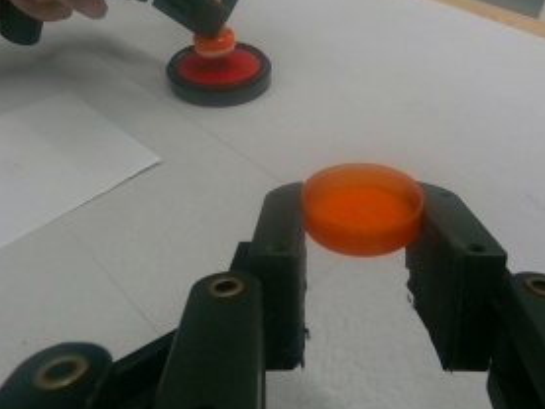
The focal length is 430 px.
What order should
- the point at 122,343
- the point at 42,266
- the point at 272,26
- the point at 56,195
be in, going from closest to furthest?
1. the point at 122,343
2. the point at 42,266
3. the point at 56,195
4. the point at 272,26

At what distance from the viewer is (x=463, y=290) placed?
71 millimetres

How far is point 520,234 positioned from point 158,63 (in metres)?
0.26

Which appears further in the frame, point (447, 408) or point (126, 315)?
point (126, 315)

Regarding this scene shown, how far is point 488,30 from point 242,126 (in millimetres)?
253

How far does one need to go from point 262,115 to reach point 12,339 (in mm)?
170

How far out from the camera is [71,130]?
0.852ft

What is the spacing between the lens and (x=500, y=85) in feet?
0.95

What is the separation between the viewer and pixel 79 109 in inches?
10.87

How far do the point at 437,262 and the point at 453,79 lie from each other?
0.26m

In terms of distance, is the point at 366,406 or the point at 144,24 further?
the point at 144,24

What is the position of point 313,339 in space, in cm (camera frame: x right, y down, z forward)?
(1.6, 5.1, 16.2)

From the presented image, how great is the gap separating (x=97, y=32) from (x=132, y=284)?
252mm

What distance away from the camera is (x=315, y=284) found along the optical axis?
17.9 cm

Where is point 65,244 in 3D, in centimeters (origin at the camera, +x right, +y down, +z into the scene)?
(-9.0, 1.8, 19.9)

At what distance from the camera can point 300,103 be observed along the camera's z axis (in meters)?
0.28

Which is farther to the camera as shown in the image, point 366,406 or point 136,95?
point 136,95

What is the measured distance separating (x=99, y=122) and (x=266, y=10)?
19.9 cm

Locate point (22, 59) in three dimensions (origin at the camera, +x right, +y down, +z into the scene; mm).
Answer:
(-176, -103, 320)

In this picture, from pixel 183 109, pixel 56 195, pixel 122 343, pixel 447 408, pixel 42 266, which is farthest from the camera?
pixel 183 109

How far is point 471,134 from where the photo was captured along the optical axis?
0.25m

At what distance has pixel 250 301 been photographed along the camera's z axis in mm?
67

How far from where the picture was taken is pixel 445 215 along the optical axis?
0.273 ft
